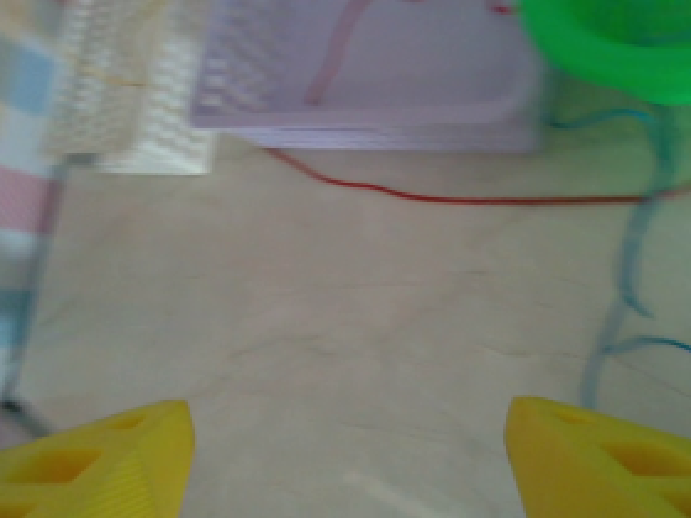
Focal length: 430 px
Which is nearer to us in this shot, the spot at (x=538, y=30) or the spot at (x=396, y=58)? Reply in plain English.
In this photo, of the spot at (x=538, y=30) and the spot at (x=396, y=58), the one closer to the camera is the spot at (x=538, y=30).
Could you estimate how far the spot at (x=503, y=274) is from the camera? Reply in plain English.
The camera sees the spot at (x=503, y=274) at a depth of 260 millimeters.
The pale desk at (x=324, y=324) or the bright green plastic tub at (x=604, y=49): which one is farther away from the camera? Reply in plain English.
Looking at the pale desk at (x=324, y=324) and the bright green plastic tub at (x=604, y=49), the one further back is the pale desk.
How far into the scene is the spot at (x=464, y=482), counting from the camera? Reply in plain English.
The range from the camera to the spot at (x=464, y=482) is 254 millimeters.
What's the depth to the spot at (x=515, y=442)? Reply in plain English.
Along the camera's viewing axis, the spot at (x=515, y=442) is 89 millimeters out.
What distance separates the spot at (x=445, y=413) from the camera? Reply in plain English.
The distance between the lens and the spot at (x=445, y=413) is 266 millimeters.
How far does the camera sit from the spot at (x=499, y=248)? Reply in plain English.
Relative to the camera, the spot at (x=499, y=248) sits at a depth of 263 millimeters.
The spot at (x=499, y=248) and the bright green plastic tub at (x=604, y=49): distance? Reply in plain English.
The vector from the spot at (x=499, y=248) to the bright green plastic tub at (x=604, y=49) has a length of 126 millimeters.
